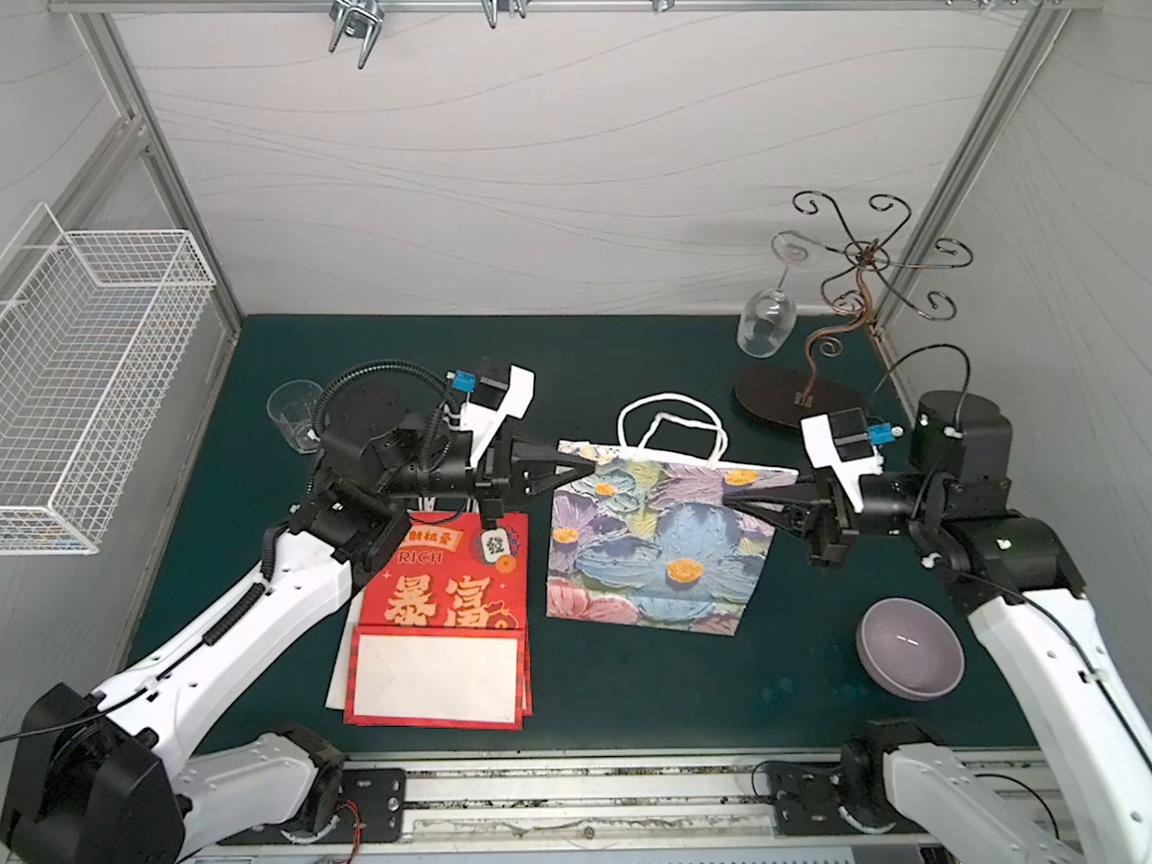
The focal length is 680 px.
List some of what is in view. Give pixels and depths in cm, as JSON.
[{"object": "pink bowl", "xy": [906, 648], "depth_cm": 84.6}, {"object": "wine glass", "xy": [766, 320], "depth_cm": 96.6}]
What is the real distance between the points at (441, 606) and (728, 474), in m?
0.446
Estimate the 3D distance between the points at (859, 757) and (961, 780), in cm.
9.9
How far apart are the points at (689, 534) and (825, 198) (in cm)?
53.1
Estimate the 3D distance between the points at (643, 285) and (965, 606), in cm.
77.7
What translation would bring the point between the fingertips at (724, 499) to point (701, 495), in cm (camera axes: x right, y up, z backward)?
-2.2, 0.4, 0.2
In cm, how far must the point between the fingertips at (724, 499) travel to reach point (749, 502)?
2.3
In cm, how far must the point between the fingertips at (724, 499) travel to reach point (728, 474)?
4.0
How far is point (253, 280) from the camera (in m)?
1.194
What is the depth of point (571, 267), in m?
1.164
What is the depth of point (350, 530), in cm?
55.7
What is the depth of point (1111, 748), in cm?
42.0
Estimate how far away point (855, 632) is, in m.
0.842
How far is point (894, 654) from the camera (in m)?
0.832
